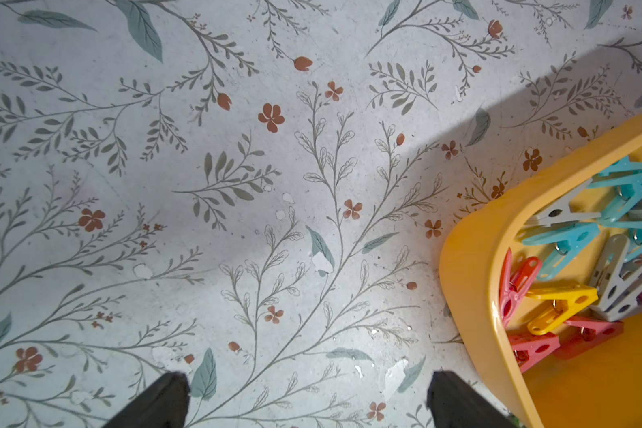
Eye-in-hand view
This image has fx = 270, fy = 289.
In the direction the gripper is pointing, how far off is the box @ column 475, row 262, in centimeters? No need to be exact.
6
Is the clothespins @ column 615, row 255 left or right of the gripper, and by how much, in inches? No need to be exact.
right: 8
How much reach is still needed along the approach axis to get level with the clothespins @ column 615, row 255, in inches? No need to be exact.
4
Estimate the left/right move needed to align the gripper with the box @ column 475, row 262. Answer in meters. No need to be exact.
right: 0.08
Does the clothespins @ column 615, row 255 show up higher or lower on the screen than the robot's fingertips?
higher
